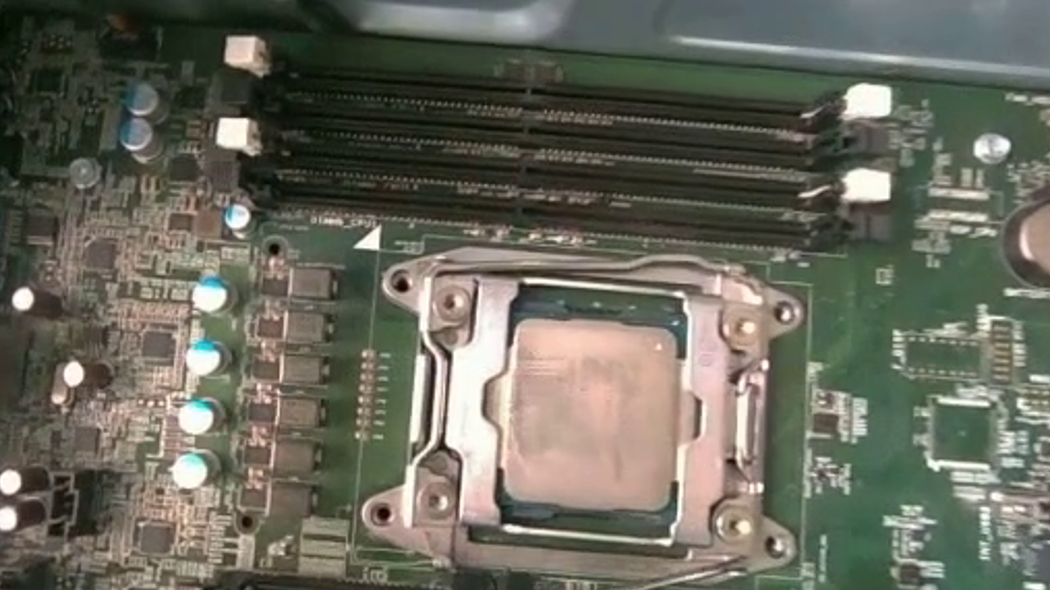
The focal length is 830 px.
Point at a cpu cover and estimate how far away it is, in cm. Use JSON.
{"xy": [467, 408], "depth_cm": 19.2}
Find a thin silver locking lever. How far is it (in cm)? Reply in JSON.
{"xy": [647, 584], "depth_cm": 19.2}
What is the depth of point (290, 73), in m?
0.202
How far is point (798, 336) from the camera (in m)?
0.201
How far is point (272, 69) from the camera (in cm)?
19.6
